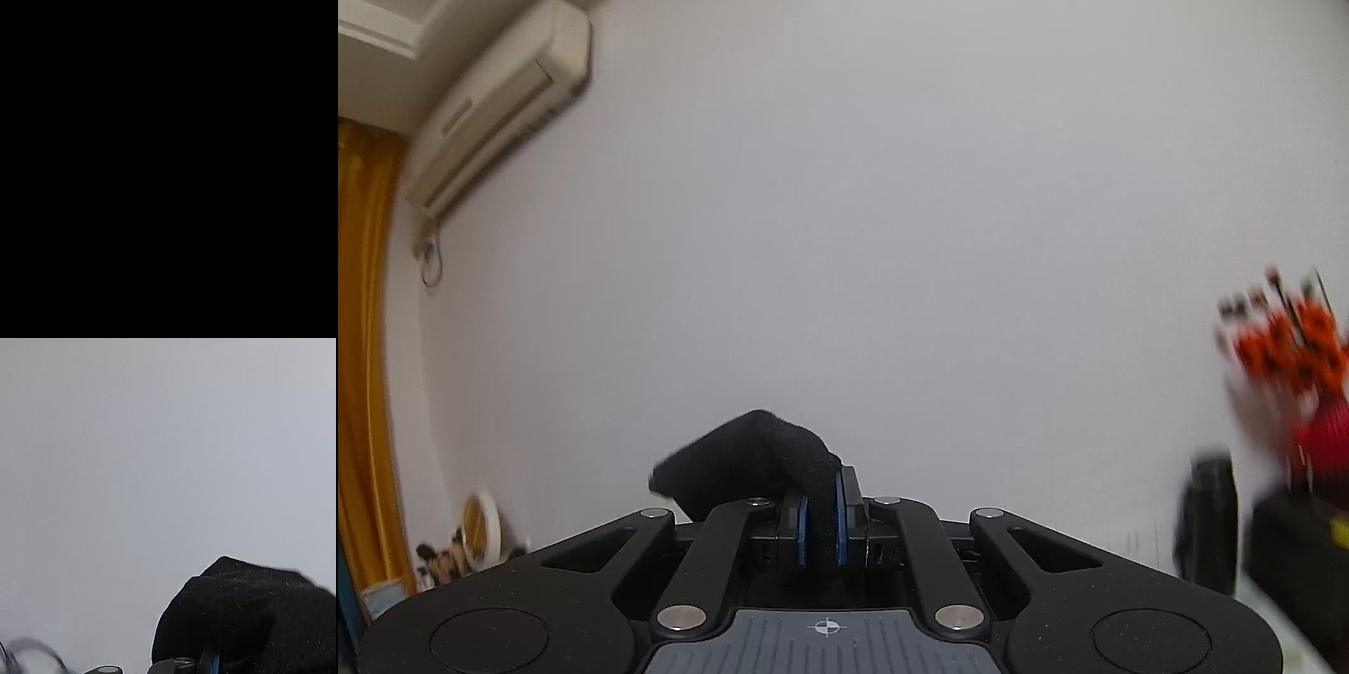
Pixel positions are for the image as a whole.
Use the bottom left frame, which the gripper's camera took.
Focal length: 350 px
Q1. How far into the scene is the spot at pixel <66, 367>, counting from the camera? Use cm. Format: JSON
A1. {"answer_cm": 73.2}

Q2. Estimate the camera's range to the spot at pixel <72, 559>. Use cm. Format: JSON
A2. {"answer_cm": 68.4}

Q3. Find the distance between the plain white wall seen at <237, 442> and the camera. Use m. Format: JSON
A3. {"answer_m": 0.698}

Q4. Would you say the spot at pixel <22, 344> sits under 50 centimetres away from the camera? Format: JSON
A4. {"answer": false}

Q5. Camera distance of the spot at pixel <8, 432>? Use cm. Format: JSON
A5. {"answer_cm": 72.2}

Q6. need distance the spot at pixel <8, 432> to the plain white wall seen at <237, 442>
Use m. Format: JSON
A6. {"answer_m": 0.507}

